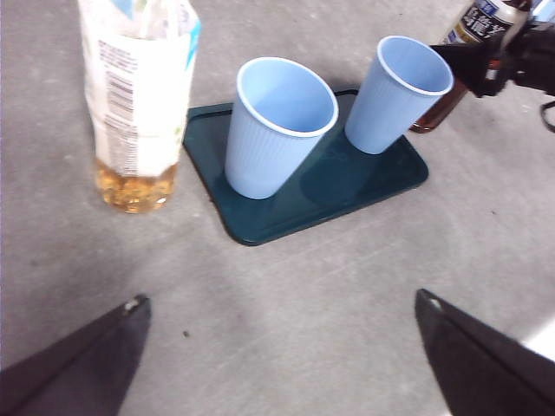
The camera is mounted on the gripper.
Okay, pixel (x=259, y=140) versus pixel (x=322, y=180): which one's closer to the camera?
That would be pixel (x=259, y=140).
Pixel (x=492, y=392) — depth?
Its depth is about 84 mm.
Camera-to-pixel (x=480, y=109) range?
Roughly 606 mm.
